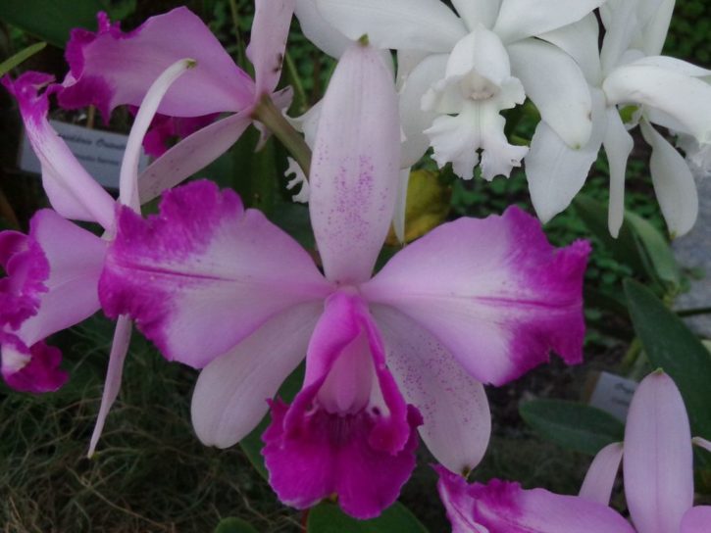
How wide does the pink petal at 356,165 measure (inches)? Leave out the unit.
0.7
How wide does the cattleya intermedia flammea flower at 346,313 measure (inches)? Leave out the unit.
3.8
Could you tell me how long the pink petal at 356,165 is in the real world (inches)? Leave out the unit.
1.9
Report the depth value at the white petal at 437,392. [inches] Leave out the unit.
11.2
The green leaf at 351,525 or the pink petal at 356,165, farther from camera?
green leaf
